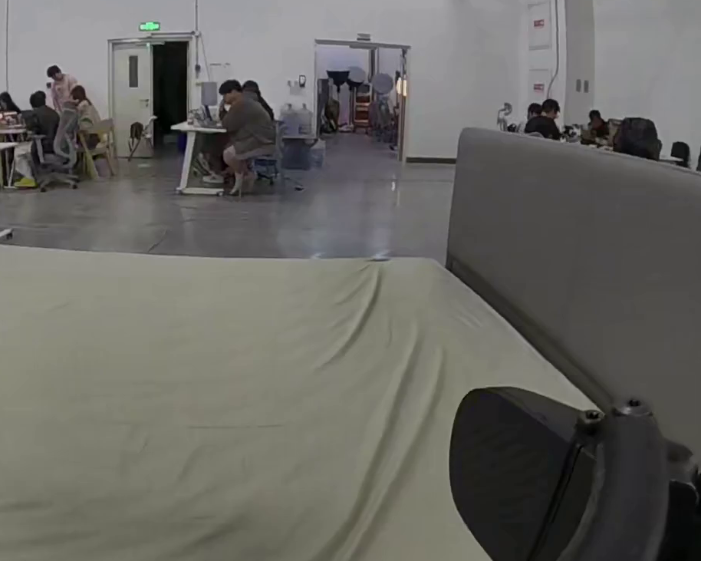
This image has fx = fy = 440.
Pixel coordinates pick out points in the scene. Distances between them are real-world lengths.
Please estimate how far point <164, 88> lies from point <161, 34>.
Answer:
95.2 cm
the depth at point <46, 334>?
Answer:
89.6 cm
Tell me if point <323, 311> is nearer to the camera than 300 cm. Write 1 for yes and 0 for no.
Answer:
1
